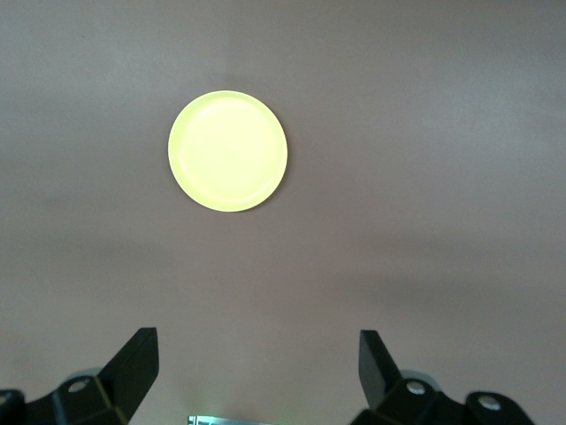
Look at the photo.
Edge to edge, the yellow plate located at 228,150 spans 18.6 centimetres.
